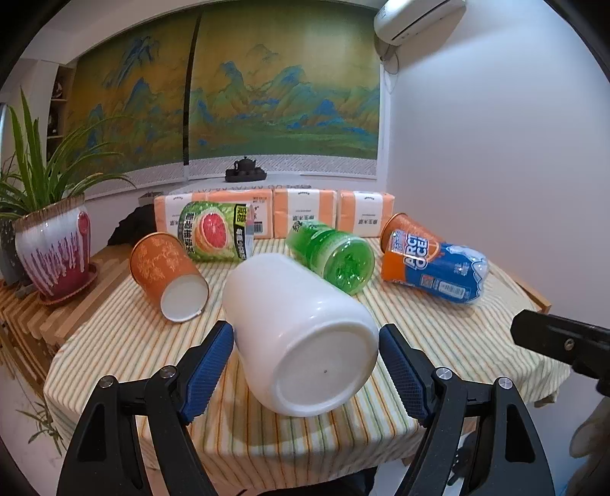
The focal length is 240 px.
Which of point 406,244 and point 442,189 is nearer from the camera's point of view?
point 406,244

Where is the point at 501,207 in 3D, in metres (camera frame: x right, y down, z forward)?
(0.798, -0.212, 0.691)

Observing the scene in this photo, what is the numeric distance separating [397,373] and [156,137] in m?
2.028

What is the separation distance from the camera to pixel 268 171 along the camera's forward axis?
1641mm

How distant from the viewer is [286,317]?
92mm

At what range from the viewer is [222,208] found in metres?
0.292

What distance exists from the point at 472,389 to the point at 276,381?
0.078 metres

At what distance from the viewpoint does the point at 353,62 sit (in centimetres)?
132.1

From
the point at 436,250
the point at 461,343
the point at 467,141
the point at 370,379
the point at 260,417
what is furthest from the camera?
the point at 467,141

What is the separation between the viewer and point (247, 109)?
1.420 m

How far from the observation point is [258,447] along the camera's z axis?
0.331ft

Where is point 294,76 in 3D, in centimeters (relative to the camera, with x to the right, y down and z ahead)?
(-9.1, -135.8, 134.6)

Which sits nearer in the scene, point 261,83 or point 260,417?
point 260,417

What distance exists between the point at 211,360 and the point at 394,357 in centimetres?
7.8

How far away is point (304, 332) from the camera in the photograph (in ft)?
0.285

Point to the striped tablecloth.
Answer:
(126, 335)

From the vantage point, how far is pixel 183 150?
1.459 meters

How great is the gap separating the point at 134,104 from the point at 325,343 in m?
2.210
